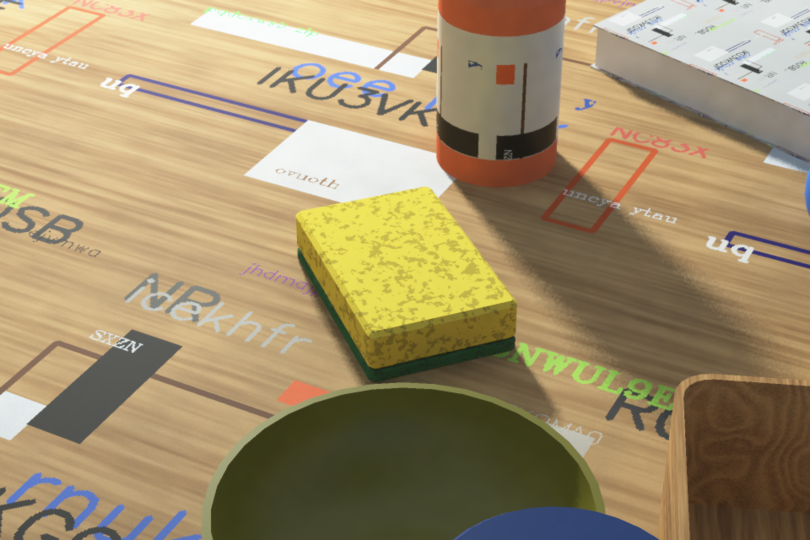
The span of the sponge from edge to edge is 72 mm.
